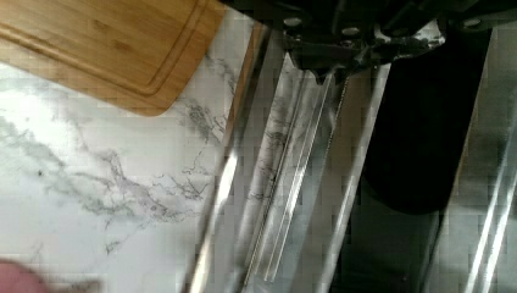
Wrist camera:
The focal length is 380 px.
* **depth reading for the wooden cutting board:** 29.5 centimeters
